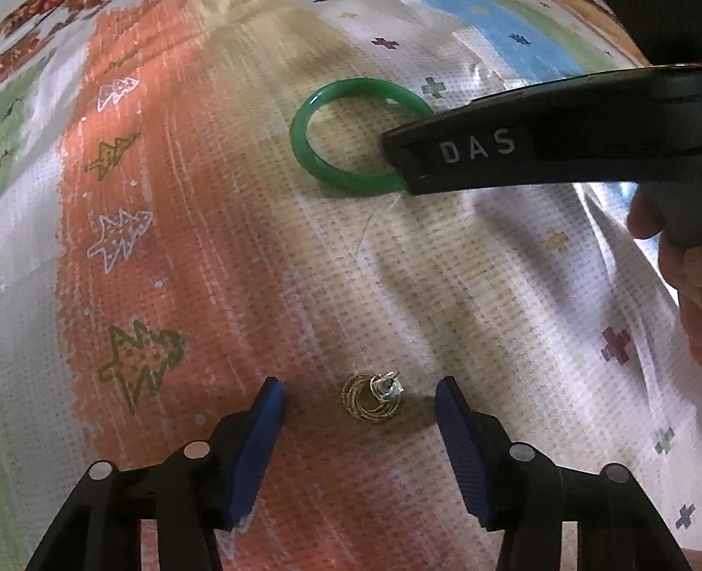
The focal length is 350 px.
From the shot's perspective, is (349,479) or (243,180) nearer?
(349,479)

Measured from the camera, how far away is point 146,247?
0.14 metres

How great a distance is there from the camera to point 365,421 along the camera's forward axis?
0.11 metres

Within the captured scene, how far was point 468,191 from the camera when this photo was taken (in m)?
0.15

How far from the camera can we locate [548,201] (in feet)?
0.50

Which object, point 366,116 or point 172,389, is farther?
point 366,116

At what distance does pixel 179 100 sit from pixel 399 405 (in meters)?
0.21

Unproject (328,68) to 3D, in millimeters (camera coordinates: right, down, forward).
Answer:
(-15, -133, 181)

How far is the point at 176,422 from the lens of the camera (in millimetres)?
109

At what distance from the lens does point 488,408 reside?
0.377 feet

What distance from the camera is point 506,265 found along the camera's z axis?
0.14m

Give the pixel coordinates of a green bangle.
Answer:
[328, 171]

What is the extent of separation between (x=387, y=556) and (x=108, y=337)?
5.55 inches

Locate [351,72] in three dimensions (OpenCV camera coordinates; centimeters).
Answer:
(0.0, -12.9, 17.9)

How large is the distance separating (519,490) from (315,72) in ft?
0.72

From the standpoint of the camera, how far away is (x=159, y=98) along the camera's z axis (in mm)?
178

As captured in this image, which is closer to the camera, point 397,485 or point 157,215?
point 397,485

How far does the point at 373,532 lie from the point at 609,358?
0.13 meters

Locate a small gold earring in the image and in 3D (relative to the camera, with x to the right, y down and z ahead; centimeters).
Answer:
[373, 397], at (0.8, 3.9, 11.6)
